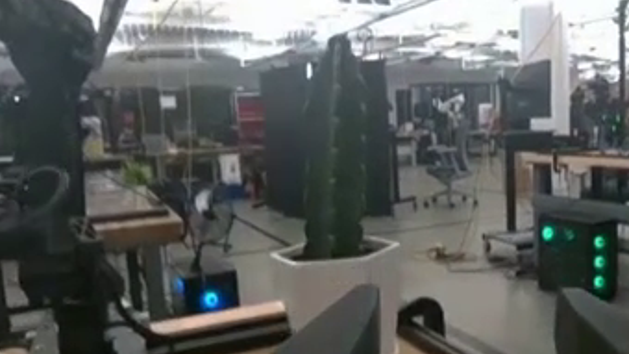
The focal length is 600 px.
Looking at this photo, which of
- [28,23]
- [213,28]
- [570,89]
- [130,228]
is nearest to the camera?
[28,23]

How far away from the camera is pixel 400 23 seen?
598.8 cm

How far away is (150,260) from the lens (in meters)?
2.282

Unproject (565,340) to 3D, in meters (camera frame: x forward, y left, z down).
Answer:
(0.093, -0.042, 0.027)

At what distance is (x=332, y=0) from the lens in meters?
6.053

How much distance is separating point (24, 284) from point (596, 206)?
3.839 meters

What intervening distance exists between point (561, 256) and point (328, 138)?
12.137ft

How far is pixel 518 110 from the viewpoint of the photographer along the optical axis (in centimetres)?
497.5

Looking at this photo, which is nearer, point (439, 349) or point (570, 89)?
point (439, 349)

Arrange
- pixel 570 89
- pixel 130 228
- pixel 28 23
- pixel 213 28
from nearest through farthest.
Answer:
pixel 28 23 → pixel 130 228 → pixel 570 89 → pixel 213 28

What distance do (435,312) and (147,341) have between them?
0.374m

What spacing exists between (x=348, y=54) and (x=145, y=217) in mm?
1647

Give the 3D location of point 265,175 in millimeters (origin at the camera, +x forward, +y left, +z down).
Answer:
(5832, 437, -9)

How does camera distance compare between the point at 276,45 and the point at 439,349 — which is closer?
the point at 439,349

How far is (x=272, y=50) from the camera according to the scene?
6.011m

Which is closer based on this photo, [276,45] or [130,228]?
[130,228]

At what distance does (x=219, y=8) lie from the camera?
584.5 cm

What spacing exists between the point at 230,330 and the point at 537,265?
12.180ft

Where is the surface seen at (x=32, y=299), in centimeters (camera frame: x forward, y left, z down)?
(70.5, 30.8, 13.7)

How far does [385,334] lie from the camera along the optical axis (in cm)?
64.3

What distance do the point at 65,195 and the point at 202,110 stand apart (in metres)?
5.041

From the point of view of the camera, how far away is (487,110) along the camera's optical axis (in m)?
5.689

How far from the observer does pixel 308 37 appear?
609.9 cm
